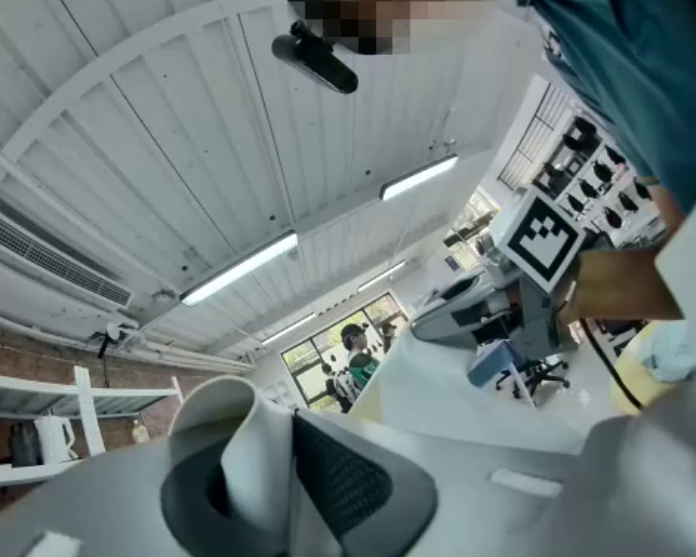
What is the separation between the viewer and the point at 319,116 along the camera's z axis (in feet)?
5.192

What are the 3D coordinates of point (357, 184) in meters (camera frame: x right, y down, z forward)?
(0.134, -1.065, 2.506)

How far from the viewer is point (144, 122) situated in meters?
0.809

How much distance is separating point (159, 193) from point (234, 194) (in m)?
0.602

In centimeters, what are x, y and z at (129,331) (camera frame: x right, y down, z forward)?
(-205.2, 47.1, 144.8)

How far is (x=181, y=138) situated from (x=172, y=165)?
0.195 meters

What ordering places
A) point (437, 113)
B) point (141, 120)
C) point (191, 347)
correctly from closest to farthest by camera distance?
point (141, 120)
point (437, 113)
point (191, 347)

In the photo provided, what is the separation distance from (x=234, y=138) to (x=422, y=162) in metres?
2.469

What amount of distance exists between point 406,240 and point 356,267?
1192mm

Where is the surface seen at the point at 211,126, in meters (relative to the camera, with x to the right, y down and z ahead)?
(-0.813, -1.014, 1.126)

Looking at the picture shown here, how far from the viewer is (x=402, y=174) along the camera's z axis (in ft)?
9.395

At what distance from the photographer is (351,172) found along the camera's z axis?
7.575ft

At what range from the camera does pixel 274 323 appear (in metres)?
3.762

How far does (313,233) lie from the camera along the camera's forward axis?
2.333 m

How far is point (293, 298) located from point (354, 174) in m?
2.408

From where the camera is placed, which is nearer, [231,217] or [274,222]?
[231,217]

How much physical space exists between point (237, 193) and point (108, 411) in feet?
7.292

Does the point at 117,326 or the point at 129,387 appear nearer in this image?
the point at 117,326

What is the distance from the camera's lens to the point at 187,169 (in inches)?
47.90

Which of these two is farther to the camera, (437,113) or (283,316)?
(283,316)

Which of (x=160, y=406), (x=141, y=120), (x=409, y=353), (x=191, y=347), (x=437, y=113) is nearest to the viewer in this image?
(x=409, y=353)

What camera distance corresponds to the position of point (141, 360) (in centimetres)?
184.1

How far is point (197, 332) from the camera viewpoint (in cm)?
284.5
